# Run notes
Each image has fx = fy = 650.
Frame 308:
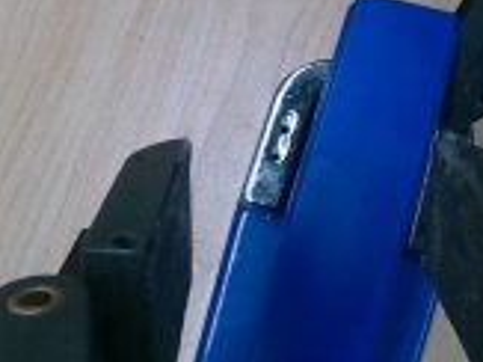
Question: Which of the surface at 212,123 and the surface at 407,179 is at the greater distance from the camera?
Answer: the surface at 212,123

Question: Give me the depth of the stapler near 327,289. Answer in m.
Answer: 0.123 m

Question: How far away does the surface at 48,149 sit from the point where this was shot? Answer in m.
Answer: 0.192 m

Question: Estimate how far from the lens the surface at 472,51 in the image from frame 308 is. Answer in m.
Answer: 0.141 m

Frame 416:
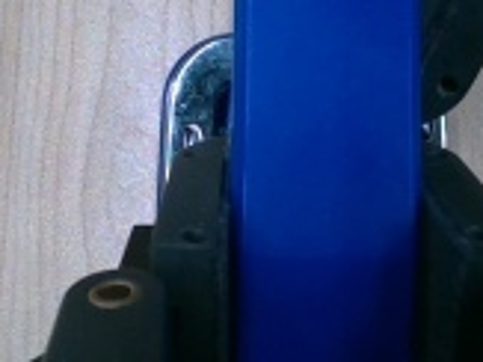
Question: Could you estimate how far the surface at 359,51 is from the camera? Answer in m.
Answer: 0.072 m

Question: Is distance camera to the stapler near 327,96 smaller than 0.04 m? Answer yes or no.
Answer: no

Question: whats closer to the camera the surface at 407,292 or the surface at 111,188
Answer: the surface at 407,292

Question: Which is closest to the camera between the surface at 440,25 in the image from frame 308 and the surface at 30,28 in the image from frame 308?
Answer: the surface at 440,25 in the image from frame 308

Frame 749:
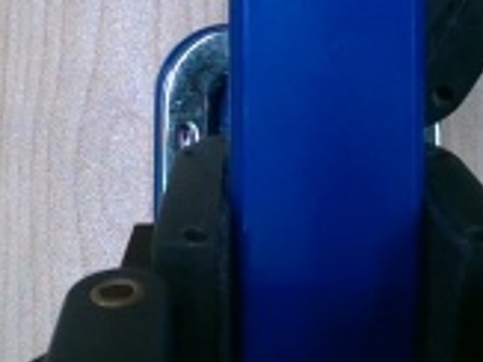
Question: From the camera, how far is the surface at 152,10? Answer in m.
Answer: 0.138 m

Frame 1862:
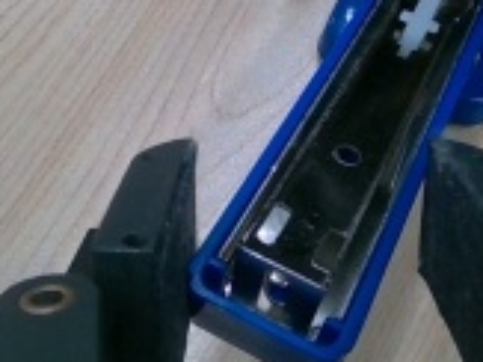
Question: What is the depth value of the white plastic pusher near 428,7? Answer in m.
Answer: 0.125 m

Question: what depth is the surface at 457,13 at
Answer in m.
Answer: 0.130 m

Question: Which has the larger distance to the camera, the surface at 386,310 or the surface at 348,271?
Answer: the surface at 386,310

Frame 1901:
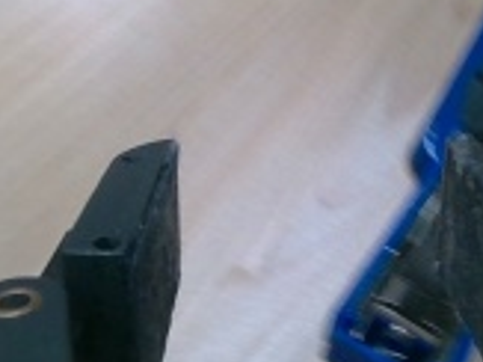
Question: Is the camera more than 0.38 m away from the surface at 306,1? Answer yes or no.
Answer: no

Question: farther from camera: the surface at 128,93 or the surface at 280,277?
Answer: the surface at 128,93

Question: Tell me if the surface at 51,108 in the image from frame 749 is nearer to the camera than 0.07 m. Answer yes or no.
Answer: no

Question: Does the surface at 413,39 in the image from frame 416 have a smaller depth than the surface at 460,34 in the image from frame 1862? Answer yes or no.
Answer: yes

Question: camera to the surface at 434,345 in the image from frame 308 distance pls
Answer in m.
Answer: 0.167 m

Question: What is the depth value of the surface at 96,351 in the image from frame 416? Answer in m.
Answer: 0.059 m

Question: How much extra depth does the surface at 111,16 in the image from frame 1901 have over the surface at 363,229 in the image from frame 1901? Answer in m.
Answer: 0.051 m

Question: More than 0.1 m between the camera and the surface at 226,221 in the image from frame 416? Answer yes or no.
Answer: no

